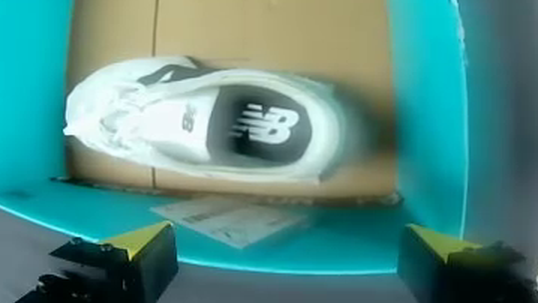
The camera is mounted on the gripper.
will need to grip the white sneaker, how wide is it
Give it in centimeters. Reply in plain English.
The estimated width of the white sneaker is 8.0 cm.
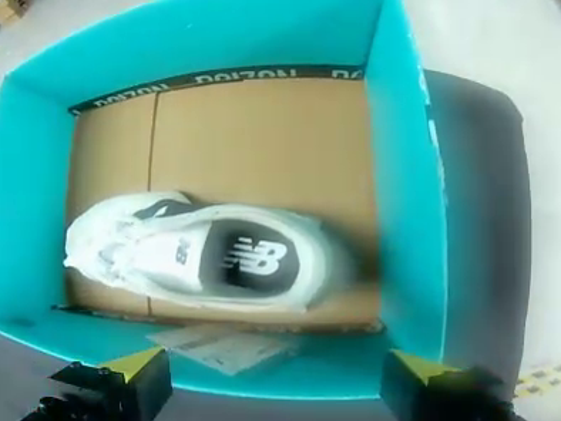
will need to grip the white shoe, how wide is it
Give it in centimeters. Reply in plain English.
The estimated width of the white shoe is 8.1 cm.
